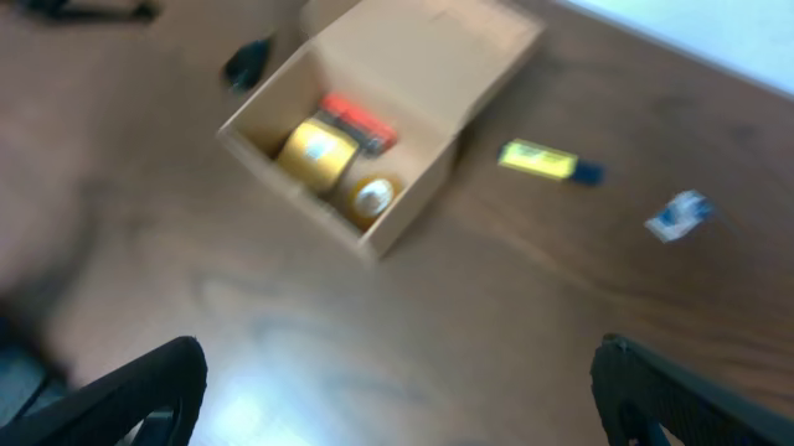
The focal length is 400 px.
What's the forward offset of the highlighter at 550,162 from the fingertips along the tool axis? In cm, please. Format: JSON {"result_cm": 37.6}
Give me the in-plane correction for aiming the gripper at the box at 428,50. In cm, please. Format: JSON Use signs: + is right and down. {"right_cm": 3.5, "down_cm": -6.0}
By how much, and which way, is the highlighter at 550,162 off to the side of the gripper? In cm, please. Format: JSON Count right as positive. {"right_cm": 17.7}
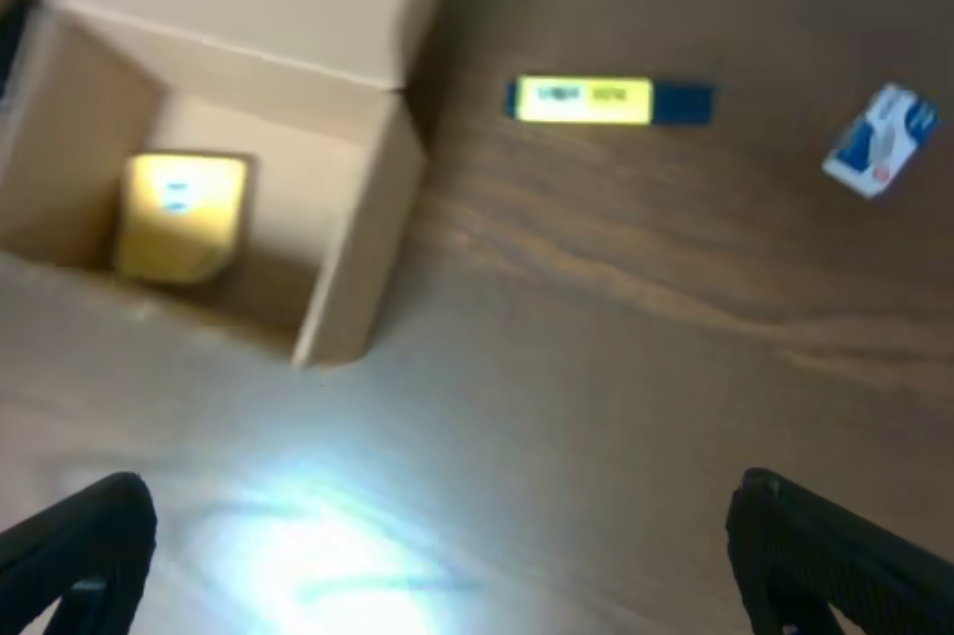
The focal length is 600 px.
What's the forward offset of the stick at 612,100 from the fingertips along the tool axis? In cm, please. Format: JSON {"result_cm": 29.0}
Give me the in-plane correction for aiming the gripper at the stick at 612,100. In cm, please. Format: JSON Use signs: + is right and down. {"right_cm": 10.2, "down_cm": -3.4}
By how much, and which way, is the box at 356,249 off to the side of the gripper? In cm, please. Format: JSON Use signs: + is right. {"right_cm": -3.9}
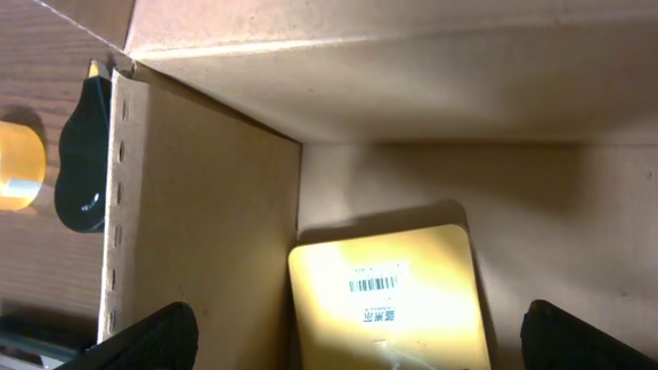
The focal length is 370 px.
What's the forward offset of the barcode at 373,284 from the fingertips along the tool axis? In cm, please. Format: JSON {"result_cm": 5.4}
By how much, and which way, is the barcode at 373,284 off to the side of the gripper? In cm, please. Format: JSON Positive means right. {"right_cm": 0.8}
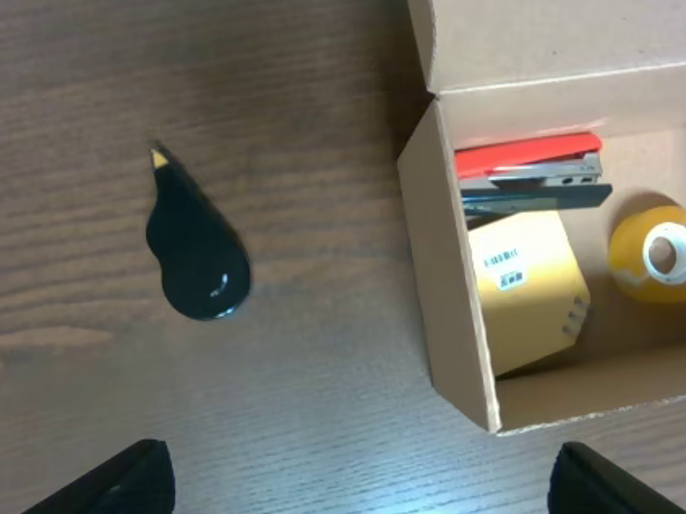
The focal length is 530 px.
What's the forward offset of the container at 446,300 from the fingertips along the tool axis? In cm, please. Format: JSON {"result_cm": 14.2}
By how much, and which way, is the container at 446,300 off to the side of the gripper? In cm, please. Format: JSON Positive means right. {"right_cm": 4.1}
